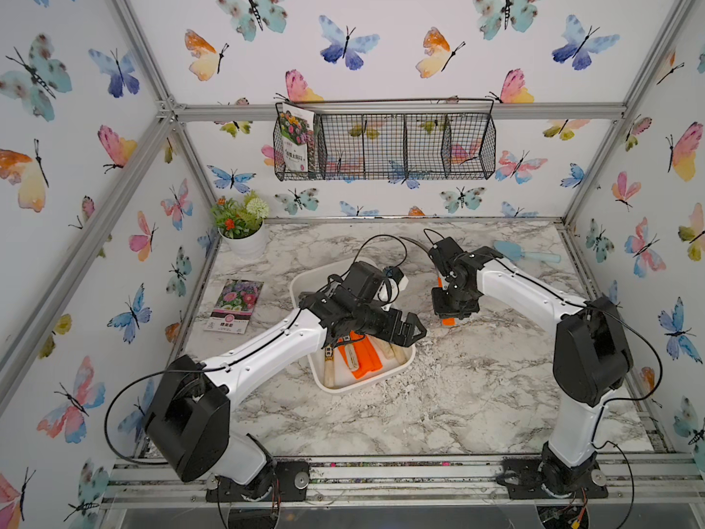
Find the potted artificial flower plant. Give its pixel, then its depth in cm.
(241, 227), 102.2 cm
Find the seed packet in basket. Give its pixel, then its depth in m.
(297, 125), 0.887 m
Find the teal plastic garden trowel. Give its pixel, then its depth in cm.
(514, 251), 114.9 cm
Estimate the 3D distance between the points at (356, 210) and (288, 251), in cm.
27.5
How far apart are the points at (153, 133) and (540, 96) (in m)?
0.98
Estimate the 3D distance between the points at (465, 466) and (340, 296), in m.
0.48
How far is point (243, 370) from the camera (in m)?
0.47
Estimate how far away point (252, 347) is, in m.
0.49
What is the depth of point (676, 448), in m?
0.83
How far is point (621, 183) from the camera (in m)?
1.01
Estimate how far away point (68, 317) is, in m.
0.68
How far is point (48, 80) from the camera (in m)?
0.64
